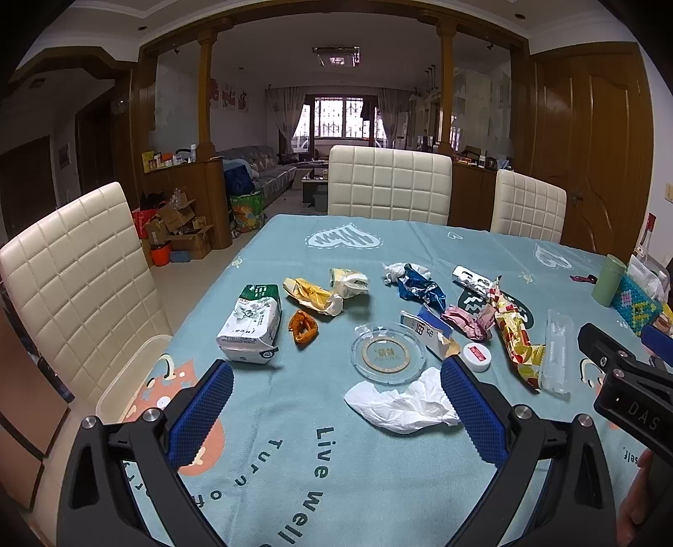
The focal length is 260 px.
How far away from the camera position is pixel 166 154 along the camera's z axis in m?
1.92

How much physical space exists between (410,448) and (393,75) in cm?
549.3

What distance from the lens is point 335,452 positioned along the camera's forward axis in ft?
0.61

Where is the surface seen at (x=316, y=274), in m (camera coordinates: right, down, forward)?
(-0.034, -0.019, 0.439)

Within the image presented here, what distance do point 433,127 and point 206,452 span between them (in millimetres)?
4832

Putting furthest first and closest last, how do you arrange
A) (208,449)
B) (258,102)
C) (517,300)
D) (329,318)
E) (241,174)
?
(258,102)
(241,174)
(517,300)
(329,318)
(208,449)

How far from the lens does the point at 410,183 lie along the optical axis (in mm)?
750

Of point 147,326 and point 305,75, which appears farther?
point 305,75

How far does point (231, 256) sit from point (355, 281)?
2.08m

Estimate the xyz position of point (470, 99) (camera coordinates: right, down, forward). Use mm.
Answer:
(1378, -1922, 1888)

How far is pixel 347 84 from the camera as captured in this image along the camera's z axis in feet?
14.53

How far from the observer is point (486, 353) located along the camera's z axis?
0.27 metres

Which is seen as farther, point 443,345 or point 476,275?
point 476,275

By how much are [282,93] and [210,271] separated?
508.2cm

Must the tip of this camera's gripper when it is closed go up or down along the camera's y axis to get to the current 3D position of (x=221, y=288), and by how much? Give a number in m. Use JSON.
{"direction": "up", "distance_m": 0.030}

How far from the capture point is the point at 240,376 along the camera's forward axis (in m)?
0.25

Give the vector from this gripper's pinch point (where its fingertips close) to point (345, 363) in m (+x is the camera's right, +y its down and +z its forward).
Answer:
(0.010, 0.051, 0.147)

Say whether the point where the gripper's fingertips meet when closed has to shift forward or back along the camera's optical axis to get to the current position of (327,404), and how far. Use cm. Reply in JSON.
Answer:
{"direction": "forward", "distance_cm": 10.1}

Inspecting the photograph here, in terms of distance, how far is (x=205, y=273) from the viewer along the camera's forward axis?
6.278ft

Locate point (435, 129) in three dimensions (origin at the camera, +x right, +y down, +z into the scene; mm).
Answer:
(1686, -2656, 3597)

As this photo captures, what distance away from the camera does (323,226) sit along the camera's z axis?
2.088ft

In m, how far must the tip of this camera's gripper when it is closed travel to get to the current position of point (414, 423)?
0.13

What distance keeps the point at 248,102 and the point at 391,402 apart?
5533mm

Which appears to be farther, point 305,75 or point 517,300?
point 305,75

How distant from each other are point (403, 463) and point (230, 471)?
5.77 inches

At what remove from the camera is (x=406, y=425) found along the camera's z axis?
0.649 feet

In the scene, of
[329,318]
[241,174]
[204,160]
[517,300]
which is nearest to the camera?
[329,318]
